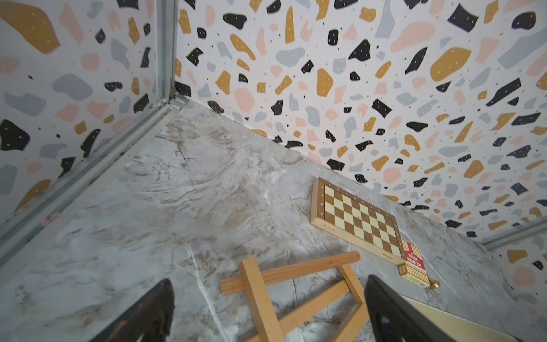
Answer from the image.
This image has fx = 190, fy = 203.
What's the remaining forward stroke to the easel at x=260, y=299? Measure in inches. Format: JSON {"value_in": 4}
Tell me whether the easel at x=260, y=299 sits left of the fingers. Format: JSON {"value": true}
